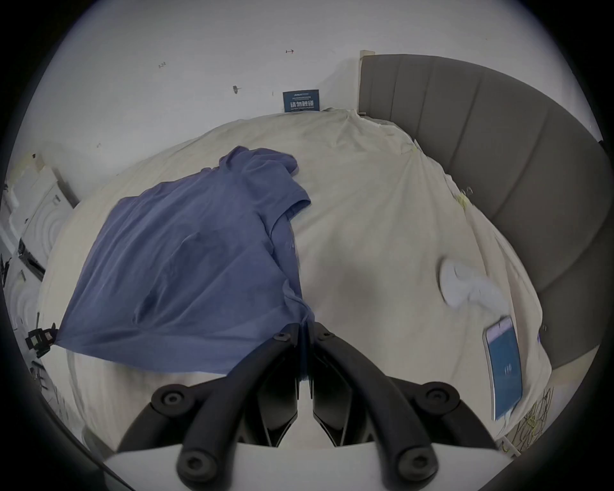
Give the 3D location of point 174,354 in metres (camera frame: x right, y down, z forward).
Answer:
(-0.158, 0.129, 0.151)

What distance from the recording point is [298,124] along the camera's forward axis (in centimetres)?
53.6

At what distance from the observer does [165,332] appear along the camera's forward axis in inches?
6.51

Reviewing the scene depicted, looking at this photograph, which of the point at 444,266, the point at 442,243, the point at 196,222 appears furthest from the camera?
the point at 196,222

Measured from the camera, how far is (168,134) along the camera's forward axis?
2.158 feet

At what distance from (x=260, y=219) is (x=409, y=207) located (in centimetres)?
23.0

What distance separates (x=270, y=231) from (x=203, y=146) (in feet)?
1.794

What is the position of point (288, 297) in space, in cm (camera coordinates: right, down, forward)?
(-1.9, 5.3, 18.1)

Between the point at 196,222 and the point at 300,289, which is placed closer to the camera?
the point at 300,289

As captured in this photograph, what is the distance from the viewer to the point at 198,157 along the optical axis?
1.523 feet

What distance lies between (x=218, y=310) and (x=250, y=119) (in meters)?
0.846

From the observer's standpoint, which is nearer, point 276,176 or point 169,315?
point 169,315

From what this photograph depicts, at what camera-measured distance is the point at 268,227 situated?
24.4 cm

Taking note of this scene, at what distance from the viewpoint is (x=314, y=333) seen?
0.087 metres

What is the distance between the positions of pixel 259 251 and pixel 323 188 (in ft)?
0.520

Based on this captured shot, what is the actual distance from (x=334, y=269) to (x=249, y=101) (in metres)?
0.908

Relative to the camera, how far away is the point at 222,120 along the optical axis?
2.323 feet

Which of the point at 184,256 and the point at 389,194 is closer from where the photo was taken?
the point at 184,256

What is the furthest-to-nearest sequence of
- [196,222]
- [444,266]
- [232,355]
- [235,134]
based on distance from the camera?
[235,134] → [196,222] → [444,266] → [232,355]

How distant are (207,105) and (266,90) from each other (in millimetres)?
299

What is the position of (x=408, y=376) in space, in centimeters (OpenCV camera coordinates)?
(10.6, 13.7, 13.8)

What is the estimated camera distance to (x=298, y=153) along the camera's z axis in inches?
15.34

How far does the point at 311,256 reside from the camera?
0.743 feet
